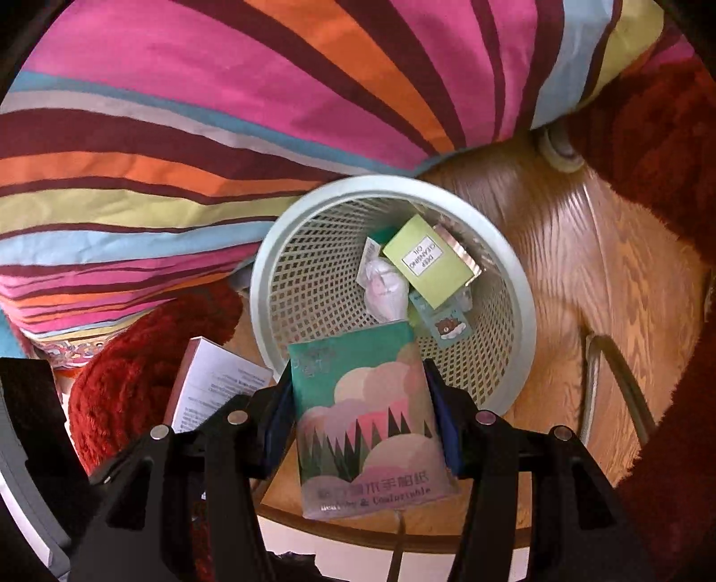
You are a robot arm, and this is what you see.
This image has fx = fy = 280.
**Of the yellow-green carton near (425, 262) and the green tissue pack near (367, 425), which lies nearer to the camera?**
The green tissue pack is in front.

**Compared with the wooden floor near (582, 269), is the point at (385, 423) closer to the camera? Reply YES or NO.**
YES.

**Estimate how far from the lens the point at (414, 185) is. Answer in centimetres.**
The camera is 16.7cm from the point at (414, 185).

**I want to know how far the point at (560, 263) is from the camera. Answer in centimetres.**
Looks like 32.7cm.

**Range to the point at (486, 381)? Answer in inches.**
Close to 8.7in.

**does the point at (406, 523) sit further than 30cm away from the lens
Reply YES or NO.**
YES.

